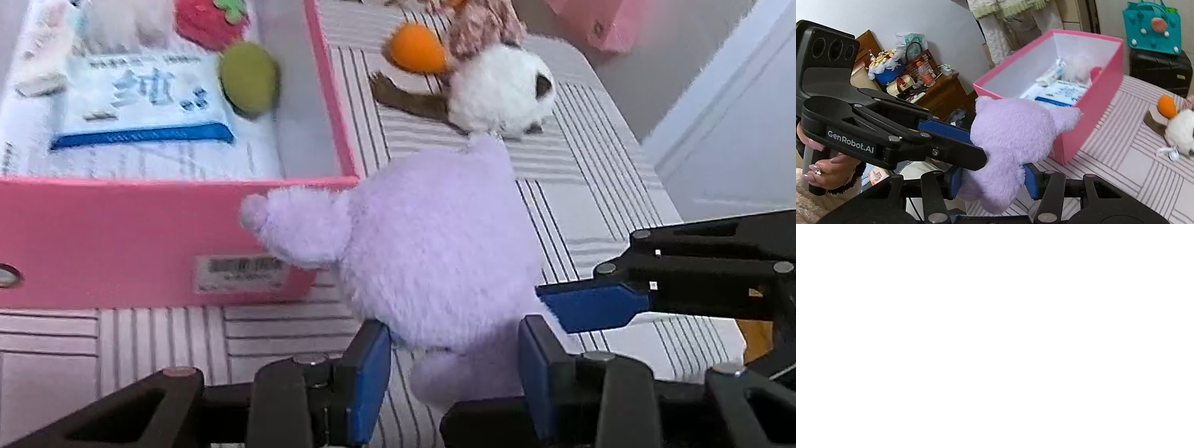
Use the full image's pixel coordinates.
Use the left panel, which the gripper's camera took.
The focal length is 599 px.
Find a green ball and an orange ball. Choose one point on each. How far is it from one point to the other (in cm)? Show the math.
Green ball: pixel (249, 78), depth ≈ 38.0 cm
Orange ball: pixel (416, 45), depth ≈ 48.8 cm
Difference across the image ≈ 11.6 cm
Depth difference = 48.8 - 38.0 = 10.8 cm
Total distance = sqrt(difference across the image^2 + depth difference^2) = sqrt(11.6^2 + 10.8^2) = 15.8 cm
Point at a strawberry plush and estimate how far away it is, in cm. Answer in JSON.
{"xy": [211, 13], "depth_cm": 40.1}
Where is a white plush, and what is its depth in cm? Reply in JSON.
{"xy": [500, 92], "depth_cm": 44.7}
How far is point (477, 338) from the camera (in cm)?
15.3
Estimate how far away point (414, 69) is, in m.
0.501
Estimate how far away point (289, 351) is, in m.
0.308
